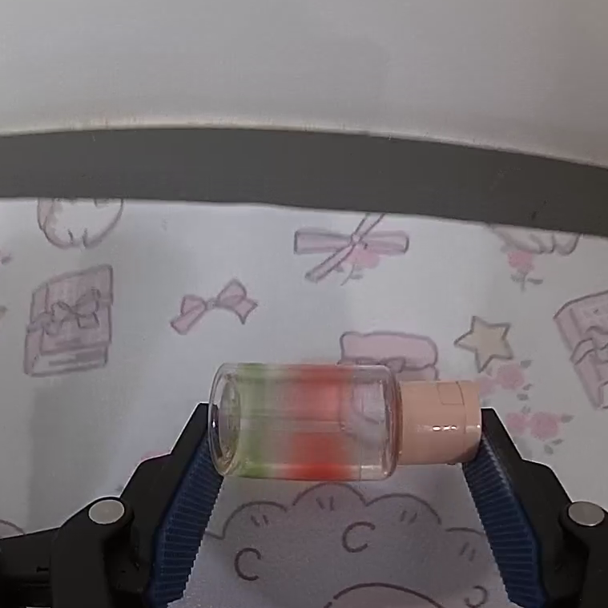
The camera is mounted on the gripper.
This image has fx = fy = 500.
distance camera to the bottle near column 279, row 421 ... 4.0 in
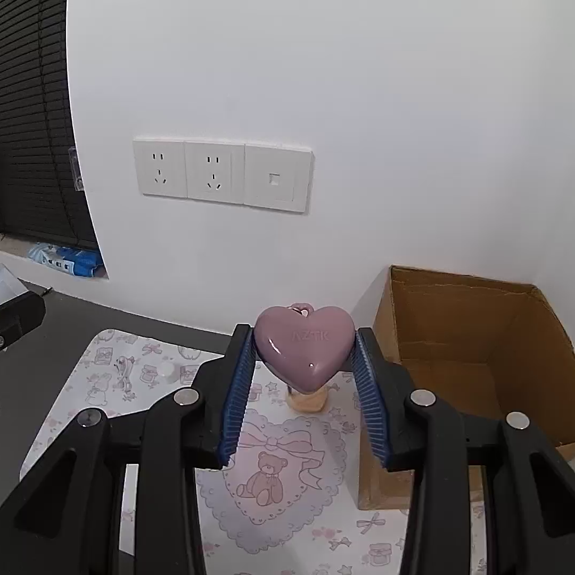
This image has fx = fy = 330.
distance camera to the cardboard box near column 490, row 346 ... 20.8 in
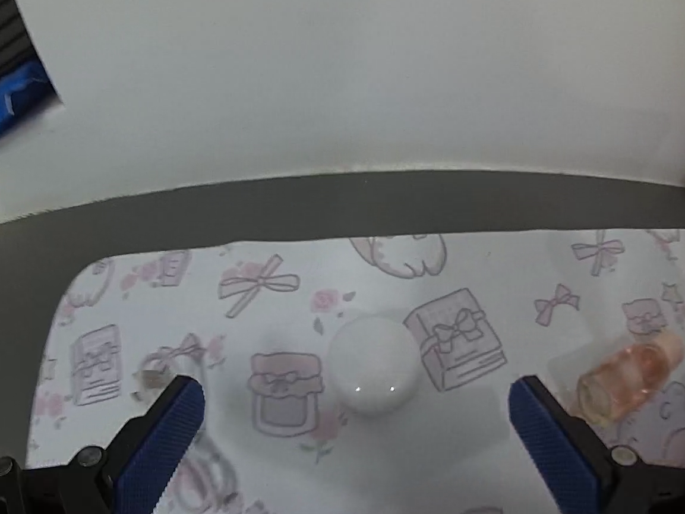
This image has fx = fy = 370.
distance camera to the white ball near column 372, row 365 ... 5.8 in
